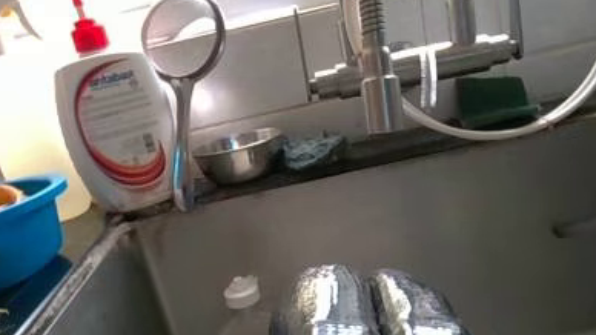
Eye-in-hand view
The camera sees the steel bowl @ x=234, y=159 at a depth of 54 centimeters.
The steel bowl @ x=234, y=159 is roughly 7 centimeters across.
